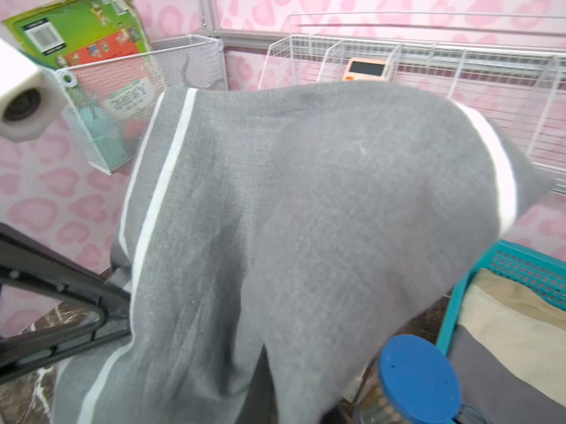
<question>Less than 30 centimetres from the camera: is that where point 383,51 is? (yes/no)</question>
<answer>no</answer>
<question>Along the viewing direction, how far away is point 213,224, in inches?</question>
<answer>5.5 inches</answer>
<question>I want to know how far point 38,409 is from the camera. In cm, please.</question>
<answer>38.6 centimetres</answer>
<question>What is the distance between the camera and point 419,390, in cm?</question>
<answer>20.8 centimetres</answer>
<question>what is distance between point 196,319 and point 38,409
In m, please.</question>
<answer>0.492 metres</answer>
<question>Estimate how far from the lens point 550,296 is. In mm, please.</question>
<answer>428 millimetres</answer>
